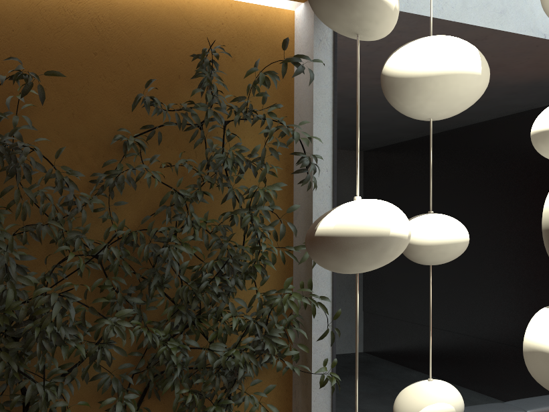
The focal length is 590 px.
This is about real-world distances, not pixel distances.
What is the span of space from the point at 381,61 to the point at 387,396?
370 cm

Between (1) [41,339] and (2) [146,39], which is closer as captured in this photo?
(1) [41,339]

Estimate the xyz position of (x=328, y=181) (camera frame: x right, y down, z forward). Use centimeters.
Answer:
(29, -13, 316)

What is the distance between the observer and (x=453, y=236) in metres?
0.65

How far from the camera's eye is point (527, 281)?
19.1ft

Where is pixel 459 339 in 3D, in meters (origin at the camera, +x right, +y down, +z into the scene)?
(2.15, 1.54, 6.76)

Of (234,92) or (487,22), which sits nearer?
(234,92)

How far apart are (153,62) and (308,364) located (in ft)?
5.78

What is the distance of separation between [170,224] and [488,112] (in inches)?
163

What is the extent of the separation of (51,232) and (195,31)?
4.59 ft

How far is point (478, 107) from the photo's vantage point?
581 cm

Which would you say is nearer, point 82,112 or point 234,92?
point 82,112

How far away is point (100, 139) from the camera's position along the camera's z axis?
2.97m

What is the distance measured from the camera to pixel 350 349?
8.67m

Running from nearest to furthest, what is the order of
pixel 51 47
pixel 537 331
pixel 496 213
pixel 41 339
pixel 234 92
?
pixel 537 331 < pixel 41 339 < pixel 51 47 < pixel 234 92 < pixel 496 213

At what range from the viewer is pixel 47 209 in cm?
287

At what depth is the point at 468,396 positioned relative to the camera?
20.6 feet

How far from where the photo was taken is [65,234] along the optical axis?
107 inches

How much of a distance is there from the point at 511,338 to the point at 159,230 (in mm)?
4541

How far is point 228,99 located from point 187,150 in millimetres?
363

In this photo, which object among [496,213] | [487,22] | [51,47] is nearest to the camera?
[51,47]

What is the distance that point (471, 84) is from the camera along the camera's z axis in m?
0.65

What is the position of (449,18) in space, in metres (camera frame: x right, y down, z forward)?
(1.03, -1.10, 3.50)
